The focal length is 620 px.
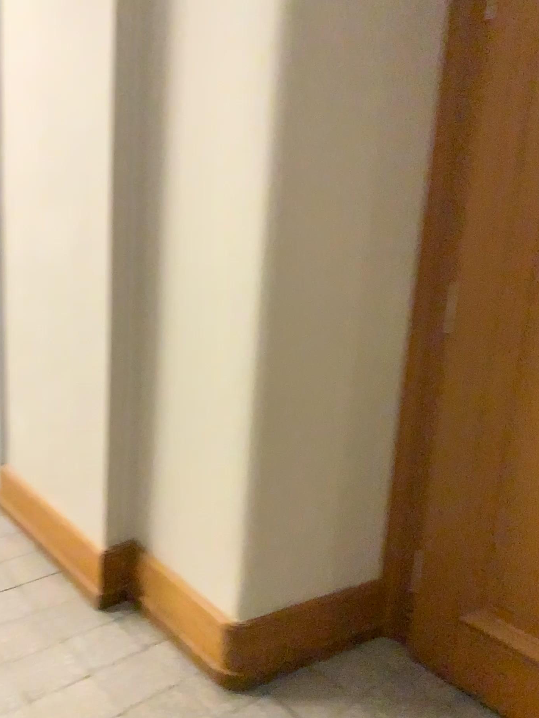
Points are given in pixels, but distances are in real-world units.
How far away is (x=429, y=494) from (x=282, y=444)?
52cm

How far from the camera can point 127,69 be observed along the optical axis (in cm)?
204

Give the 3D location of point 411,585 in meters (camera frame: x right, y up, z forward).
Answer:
(0.49, -0.79, 2.17)

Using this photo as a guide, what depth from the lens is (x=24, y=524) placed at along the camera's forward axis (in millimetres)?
2748

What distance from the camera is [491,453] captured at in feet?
6.11

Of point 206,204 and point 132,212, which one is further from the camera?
point 132,212

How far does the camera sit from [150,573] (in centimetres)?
222

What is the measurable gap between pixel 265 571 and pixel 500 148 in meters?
1.47

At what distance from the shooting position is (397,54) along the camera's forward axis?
186cm

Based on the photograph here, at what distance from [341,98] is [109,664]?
191 cm

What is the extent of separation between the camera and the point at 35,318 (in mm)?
2527

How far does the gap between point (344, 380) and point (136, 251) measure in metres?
0.85

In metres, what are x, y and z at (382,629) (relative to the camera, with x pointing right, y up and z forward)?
(0.41, -0.98, 2.26)

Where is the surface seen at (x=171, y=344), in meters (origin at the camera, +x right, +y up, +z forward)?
(-0.32, 0.05, 2.05)

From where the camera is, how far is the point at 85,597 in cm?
237

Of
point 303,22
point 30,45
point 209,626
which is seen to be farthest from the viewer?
point 30,45

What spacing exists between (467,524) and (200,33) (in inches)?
66.1

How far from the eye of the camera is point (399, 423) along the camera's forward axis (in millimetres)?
2148

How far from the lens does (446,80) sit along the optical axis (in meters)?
1.89

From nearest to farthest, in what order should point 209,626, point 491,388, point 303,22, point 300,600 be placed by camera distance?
point 303,22 < point 491,388 < point 209,626 < point 300,600

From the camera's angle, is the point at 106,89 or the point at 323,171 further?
the point at 106,89

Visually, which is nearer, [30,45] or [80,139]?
[80,139]

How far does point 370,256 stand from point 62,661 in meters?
1.65
